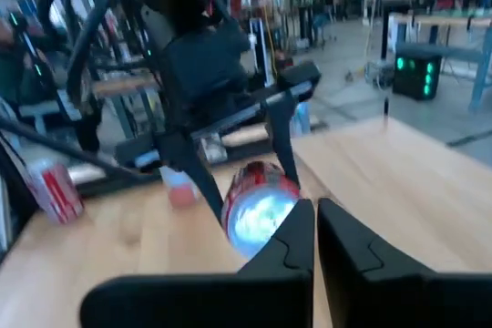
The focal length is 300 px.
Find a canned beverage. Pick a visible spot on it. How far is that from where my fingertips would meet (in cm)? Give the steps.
Where the fingertips would meet: pixel (312, 213), depth ≈ 10.9 cm
Canned beverage: pixel (50, 183), depth ≈ 55.3 cm
Ahead = object depth - fingertip depth = 55.3 - 10.9 = 44.4 cm
Right of the fingertips ≈ -44.9 cm
Down from the fingertips ≈ 2.1 cm
Distance = √(ahead² + right² + down²) = √(44.4² + (-44.9)² + 2.1²) = 63.2 cm
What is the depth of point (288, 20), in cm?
460.5
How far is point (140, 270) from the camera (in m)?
0.47
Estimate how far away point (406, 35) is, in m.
3.53
